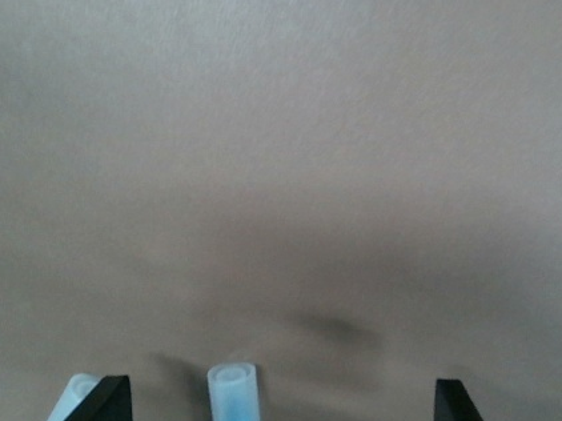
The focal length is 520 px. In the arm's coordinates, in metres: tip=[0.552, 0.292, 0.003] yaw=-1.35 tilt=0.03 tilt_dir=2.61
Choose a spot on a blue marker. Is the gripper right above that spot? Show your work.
Blue marker: at (232, 381)
Spot straight below the gripper: (290, 381)
Error right in the picture ≈ -0.019 m
Error up in the picture ≈ 0.002 m
Picture right, in the arm's axes = (cos(yaw), sin(yaw)) = (cos(-1.35), sin(-1.35)) = (0.219, -0.976)
Picture up, in the arm's axes = (-sin(yaw), cos(yaw)) = (0.976, 0.219)
Move = error right × picture right + error up × picture up = -0.019 × (0.219, -0.976) + 0.002 × (0.976, 0.219) = (-0.002, 0.019) m
Target = tip + move = (0.552, 0.292) + (-0.002, 0.019) = (0.550, 0.311) m
Distance to move = √((-0.002)² + 0.019²) = 0.019 m
Lined up (within 0.02 m)? 0.019 < 0.02, so yes
